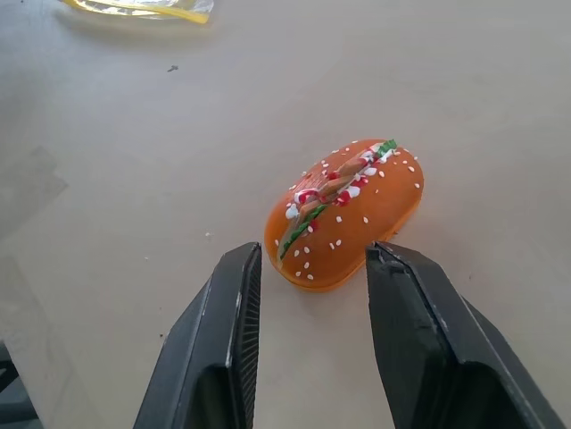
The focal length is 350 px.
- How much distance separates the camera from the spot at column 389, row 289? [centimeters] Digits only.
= 7.5
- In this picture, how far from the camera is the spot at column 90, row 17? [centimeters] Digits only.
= 34.4
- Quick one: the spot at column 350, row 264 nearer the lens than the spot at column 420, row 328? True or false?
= False
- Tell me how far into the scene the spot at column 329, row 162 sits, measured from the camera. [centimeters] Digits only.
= 16.1
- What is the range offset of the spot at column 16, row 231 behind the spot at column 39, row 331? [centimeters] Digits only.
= 4.1
